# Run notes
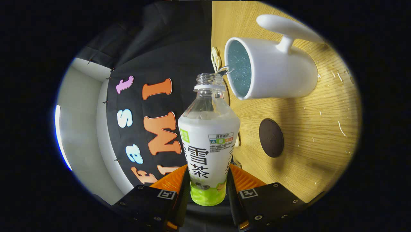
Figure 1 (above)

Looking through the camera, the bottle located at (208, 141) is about 0.080 meters away.
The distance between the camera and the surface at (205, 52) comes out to 0.797 meters.
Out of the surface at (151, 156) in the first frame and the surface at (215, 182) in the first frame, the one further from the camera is the surface at (151, 156) in the first frame.
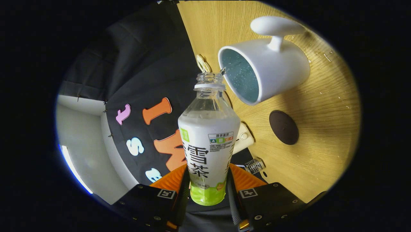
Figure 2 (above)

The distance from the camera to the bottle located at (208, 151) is 0.084 meters.
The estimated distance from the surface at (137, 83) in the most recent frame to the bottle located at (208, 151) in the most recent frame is 1.201 meters.
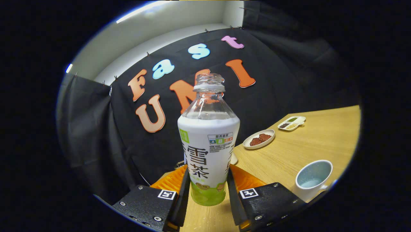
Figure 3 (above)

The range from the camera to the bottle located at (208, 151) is 0.083 meters.
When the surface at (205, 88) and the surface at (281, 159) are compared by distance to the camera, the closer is the surface at (205, 88).
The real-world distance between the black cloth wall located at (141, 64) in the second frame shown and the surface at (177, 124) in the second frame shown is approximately 0.911 meters.
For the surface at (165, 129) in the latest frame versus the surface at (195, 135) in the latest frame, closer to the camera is the surface at (195, 135) in the latest frame.
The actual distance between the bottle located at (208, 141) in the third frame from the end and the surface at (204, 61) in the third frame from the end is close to 0.938 meters.
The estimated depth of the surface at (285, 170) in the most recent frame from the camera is 0.228 meters.
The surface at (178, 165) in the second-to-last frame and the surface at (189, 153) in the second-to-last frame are 0.828 meters apart.
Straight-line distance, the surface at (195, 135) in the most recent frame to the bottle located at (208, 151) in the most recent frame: 0.019 meters.
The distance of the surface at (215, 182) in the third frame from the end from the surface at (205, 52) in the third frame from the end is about 1.064 meters.
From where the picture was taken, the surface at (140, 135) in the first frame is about 0.797 meters away.
